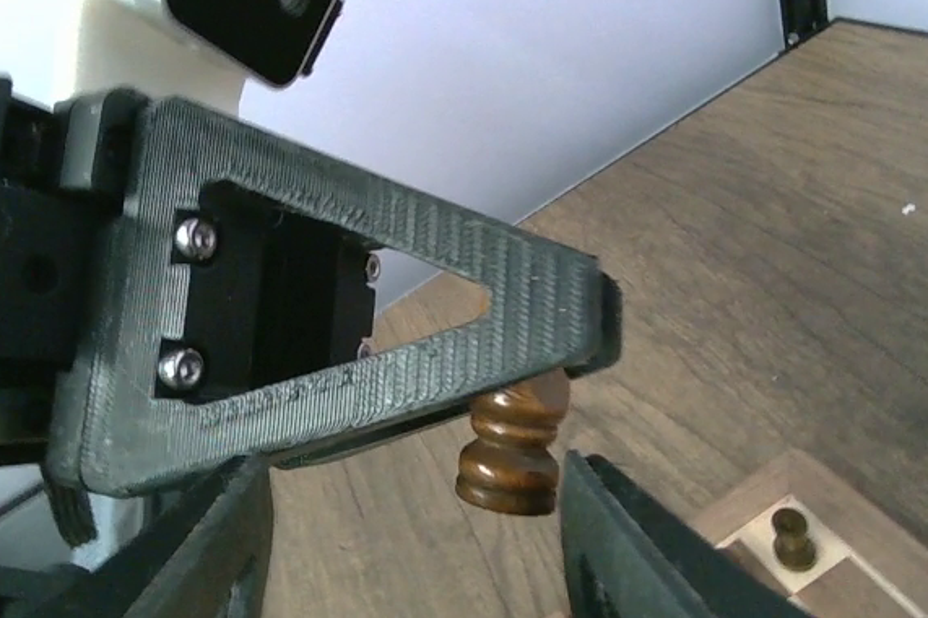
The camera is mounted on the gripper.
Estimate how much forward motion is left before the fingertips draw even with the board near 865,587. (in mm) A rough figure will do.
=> 113
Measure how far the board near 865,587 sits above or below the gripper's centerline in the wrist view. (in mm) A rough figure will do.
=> down 164
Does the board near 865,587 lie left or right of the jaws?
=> right
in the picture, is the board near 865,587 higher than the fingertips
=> no
